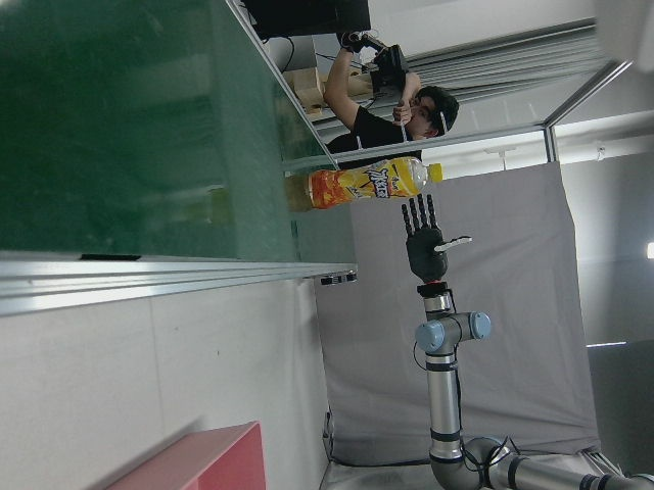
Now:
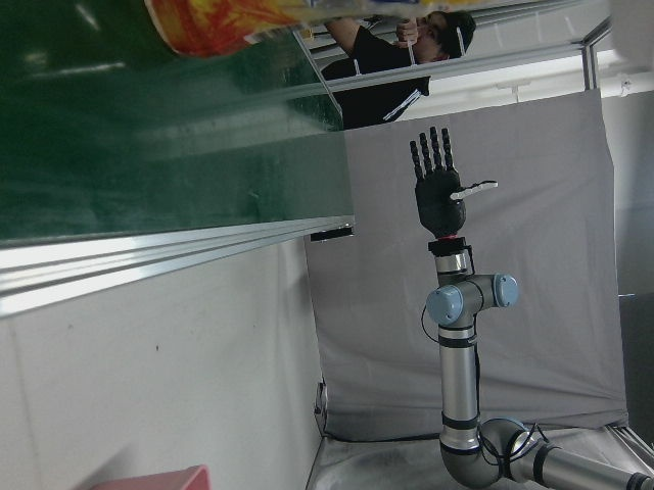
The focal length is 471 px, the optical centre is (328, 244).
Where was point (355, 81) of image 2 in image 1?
[357, 154]
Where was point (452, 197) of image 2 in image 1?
[435, 249]
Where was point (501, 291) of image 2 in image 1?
[476, 325]
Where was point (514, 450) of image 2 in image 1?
[492, 462]
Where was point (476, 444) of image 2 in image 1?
[459, 454]
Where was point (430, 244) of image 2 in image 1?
[419, 287]
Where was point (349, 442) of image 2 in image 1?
[353, 466]
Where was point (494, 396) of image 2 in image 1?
[480, 425]
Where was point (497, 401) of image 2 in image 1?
[483, 429]
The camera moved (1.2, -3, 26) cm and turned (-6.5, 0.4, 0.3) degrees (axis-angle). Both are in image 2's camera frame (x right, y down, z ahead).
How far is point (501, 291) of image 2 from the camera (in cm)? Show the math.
Match in image 1: (476, 325)
Lens distortion: small
With the camera's turn undone = (476, 325) rotated by (6.5, -0.4, -0.3) degrees = (471, 270)
Disparity in x = 471 - 501 = -30 px
Pixels from centre = 471 - 328 = 143 px
Depth = (focal length * move right - pixels from centre * move ahead) / disparity = (471 * 1.2 - 143 * 26) / (-30) = (565.2 - 3718) / (-30) = -3152.8 / (-30) = 105.1 cm
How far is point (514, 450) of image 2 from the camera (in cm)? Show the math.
Match in image 1: (492, 462)
Lens distortion: small
With the camera's turn undone = (492, 462) rotated by (6.5, -0.4, -0.3) degrees = (482, 399)
Disparity in y = 399 - 450 = -51 px
Pixels from centre = 399 - 244 = 155 px
Depth = (focal length * move down - pixels from centre * move ahead) / disparity = (471 * (-3) - 155 * 26) / (-51) = (-1413 - 4030) / (-51) = -5443 / (-51) = 106.7 cm
